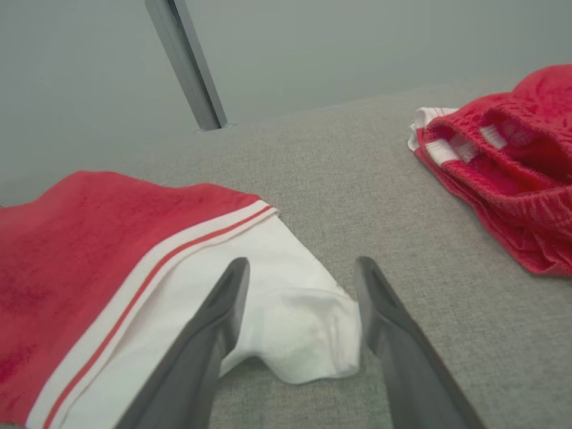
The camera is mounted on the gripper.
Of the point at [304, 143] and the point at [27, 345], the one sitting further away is the point at [304, 143].
